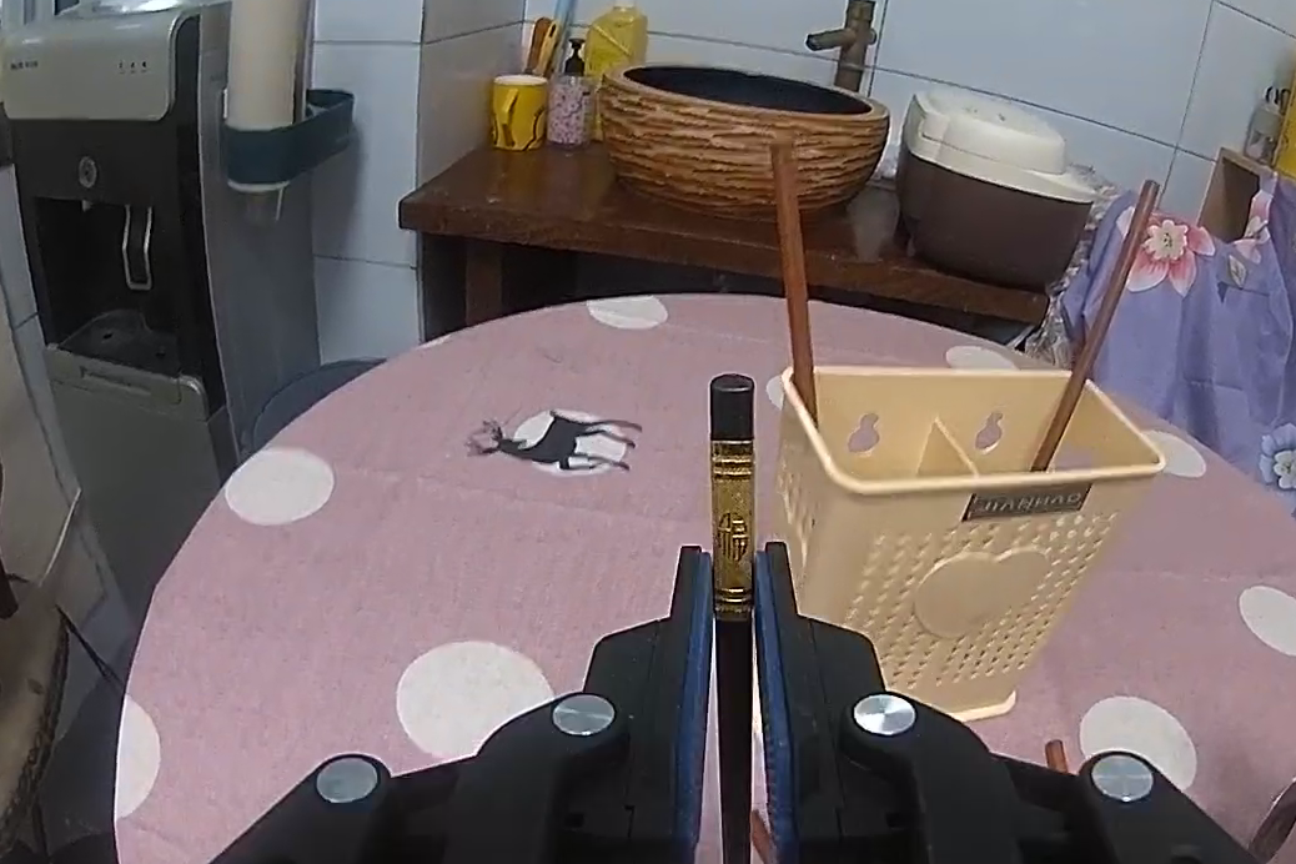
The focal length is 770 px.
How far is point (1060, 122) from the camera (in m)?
1.204
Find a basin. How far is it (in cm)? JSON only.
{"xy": [746, 135], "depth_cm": 82.6}
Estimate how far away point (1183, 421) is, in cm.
83.6
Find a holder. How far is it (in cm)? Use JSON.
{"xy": [964, 535], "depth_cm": 24.7}
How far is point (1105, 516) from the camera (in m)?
0.263
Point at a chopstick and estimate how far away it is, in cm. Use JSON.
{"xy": [729, 485], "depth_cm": 11.1}
